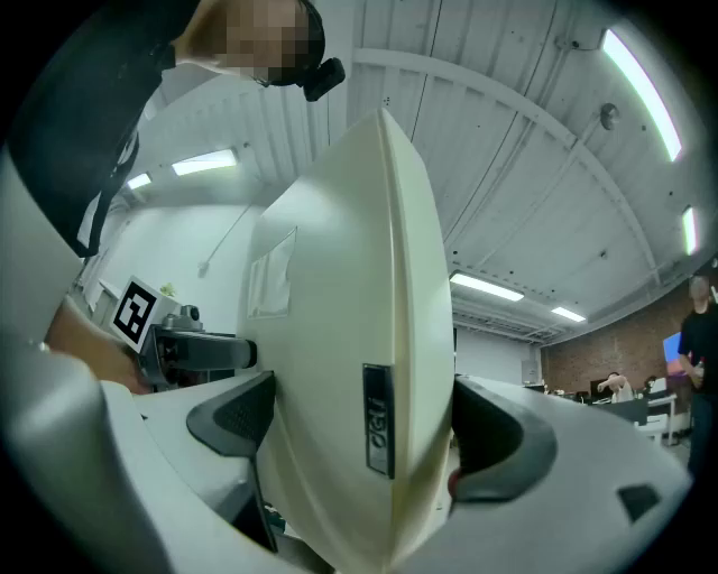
Question: Work out how far the surface at (447, 213) is from the camera's viewpoint. In feet, please. Digits only.
Answer: 5.4

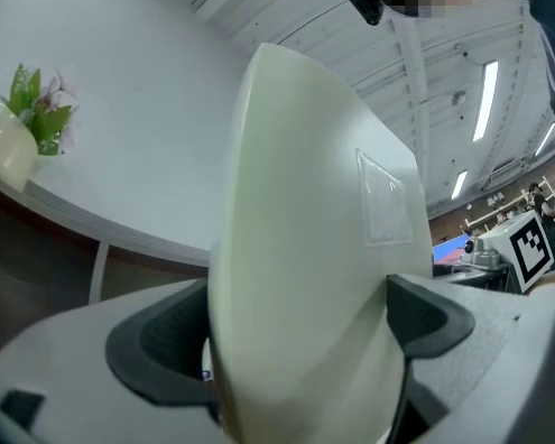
Question: Work out how far the surface at (357, 62) is from the camera's viewpoint. In feet, please. Digits only.
Answer: 3.3

